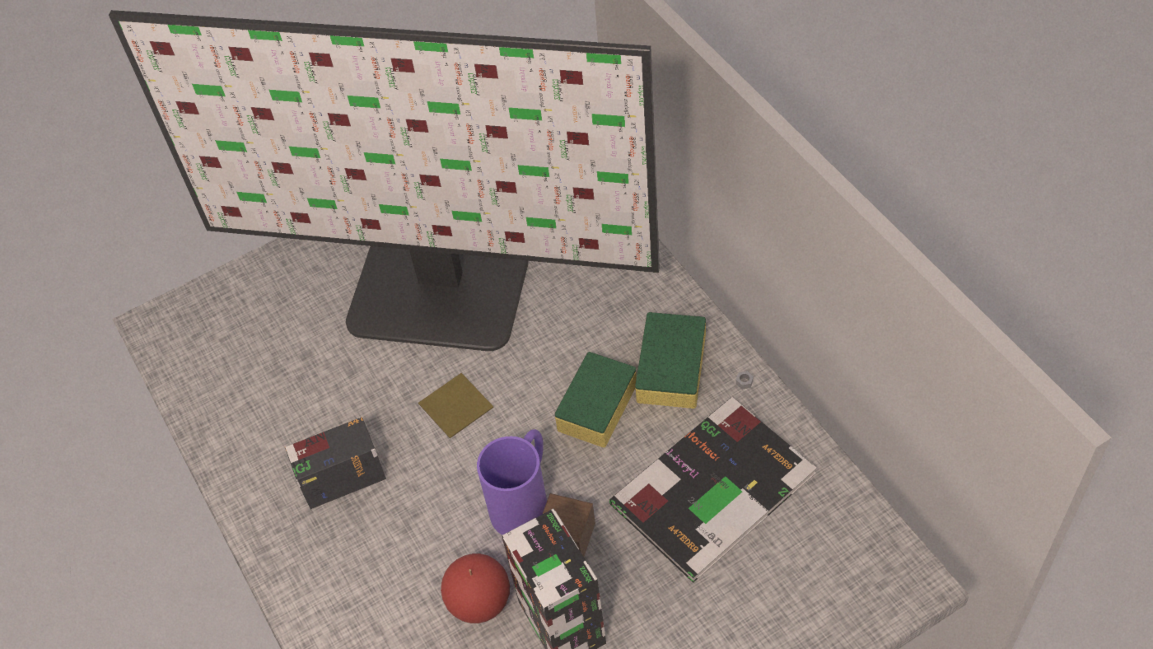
1. 0.3 feet wide hole, the tile near (455, 405) pass or not
yes
2. How far do you reckon the mug near (510, 472) is from the nut near (744, 384), in feet? Roughly is fine.
~1 foot
3. Tell me if the monitor near (411, 156) is wider than 1 foot.
yes
4. What's the distance from my viewpoint to the monitor near (411, 156), in feet? Roughly is fine.
~5 feet
